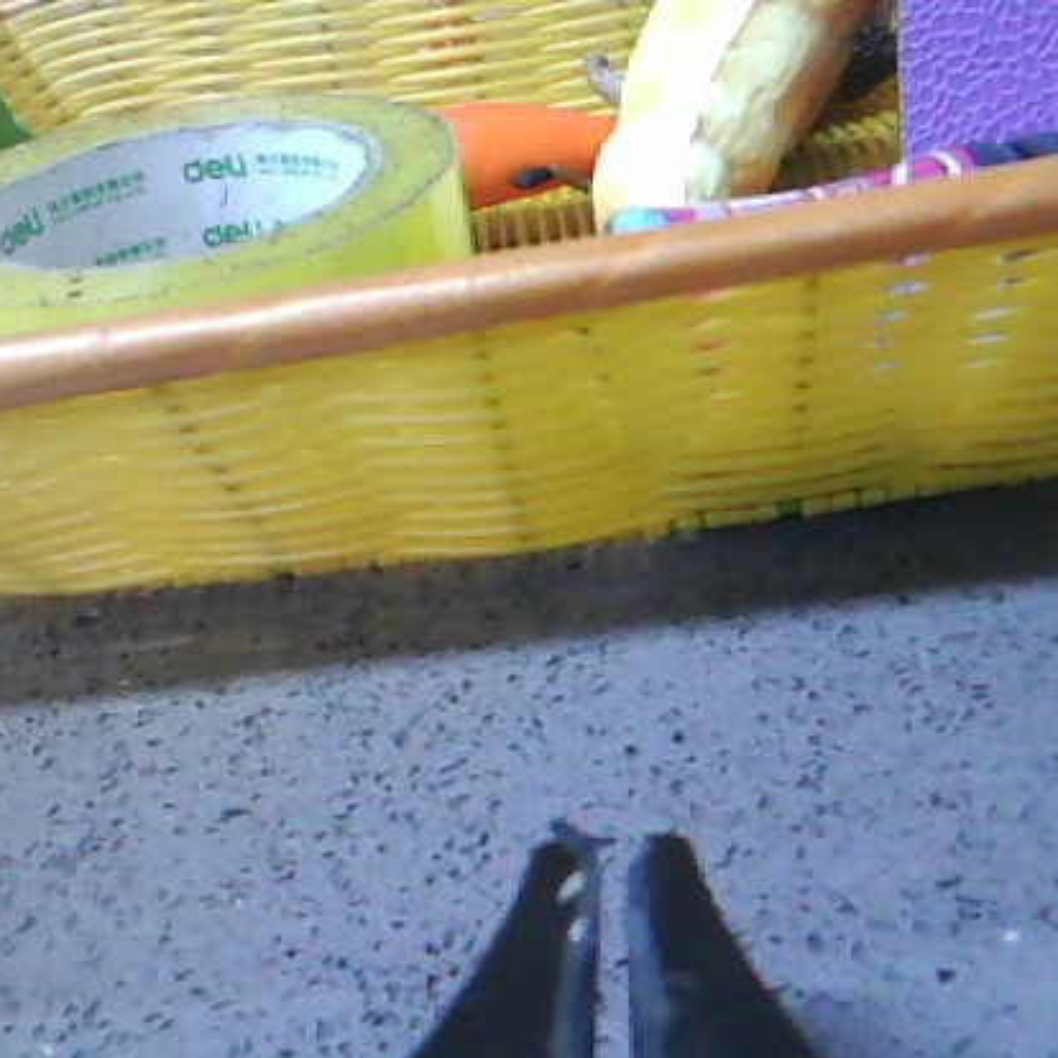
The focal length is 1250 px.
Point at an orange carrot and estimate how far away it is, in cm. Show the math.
Position in the image: (525, 149)
Endpoints: (523, 102), (543, 192)
Apparent span = √((543 − 523)² + (192 − 102)²) = 92 px
Physical span ≈ 2.3 cm
Depth = focal length × physical span / apparent span = 1250 × 2.3 / 92 = 31.2 cm
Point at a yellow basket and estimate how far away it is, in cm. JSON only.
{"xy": [614, 384], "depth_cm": 17.9}
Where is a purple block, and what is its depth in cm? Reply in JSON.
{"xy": [1043, 65], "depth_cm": 27.5}
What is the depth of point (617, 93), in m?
0.343
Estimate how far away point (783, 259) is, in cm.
16.0
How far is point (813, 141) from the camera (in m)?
0.362
